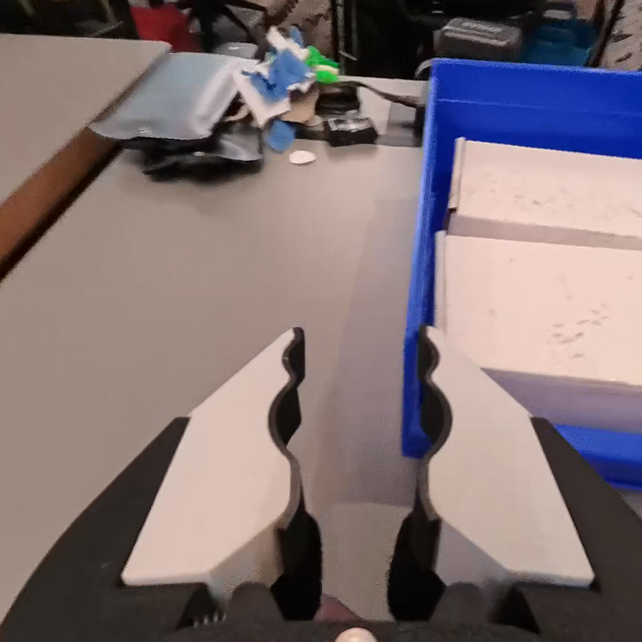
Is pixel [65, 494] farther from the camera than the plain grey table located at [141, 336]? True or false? false
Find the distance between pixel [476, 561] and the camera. 5.8 centimetres, roughly.
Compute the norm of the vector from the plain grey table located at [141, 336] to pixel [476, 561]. Around 28.0 centimetres, point to point.
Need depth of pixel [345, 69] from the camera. It's 239.1 centimetres away.
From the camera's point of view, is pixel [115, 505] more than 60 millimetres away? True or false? true
